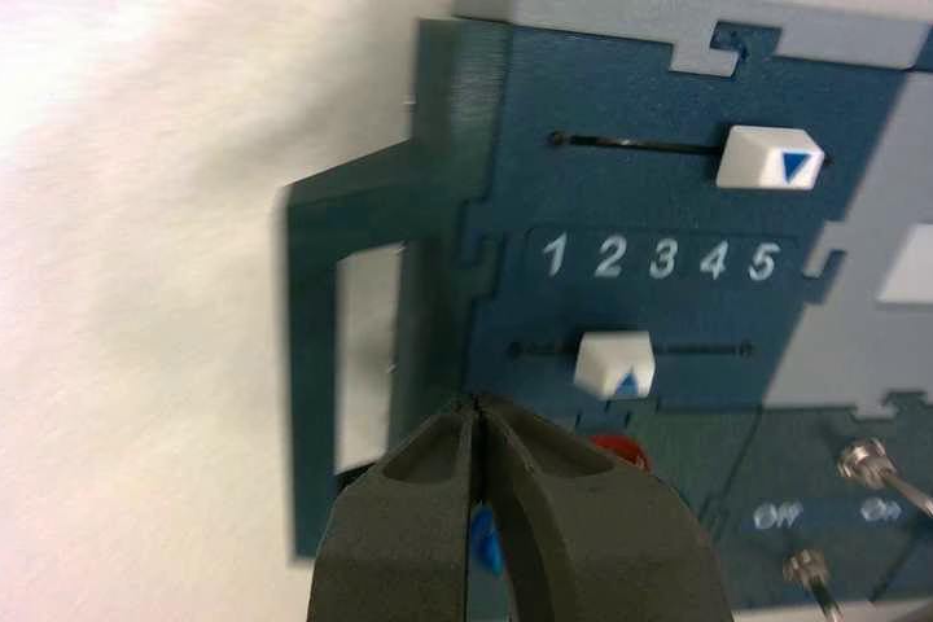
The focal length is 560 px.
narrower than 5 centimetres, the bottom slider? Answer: yes
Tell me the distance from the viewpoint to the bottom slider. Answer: around 14.0 centimetres
